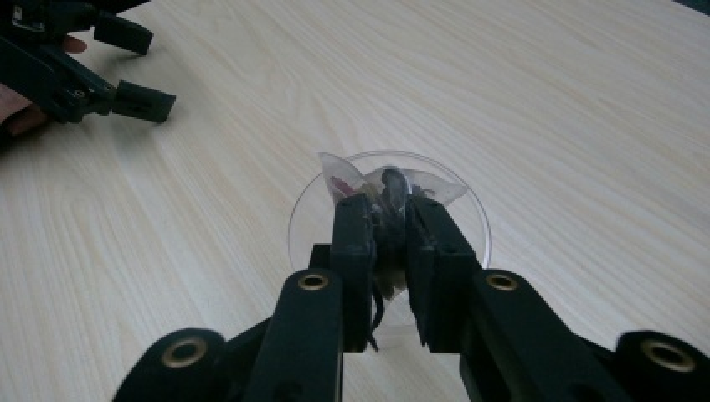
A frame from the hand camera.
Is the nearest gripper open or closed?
It is mostly closed, with its jaws pinched together.
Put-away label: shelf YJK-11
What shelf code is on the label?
YJK-11
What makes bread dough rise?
Yeast
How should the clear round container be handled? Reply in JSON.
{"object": "clear round container", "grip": "gentle", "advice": "keep it upright and avoid squeezing hard"}
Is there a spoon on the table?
No, there is no spoon on the table.
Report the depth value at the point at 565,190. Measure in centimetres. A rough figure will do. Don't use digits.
Twenty-four centimetres
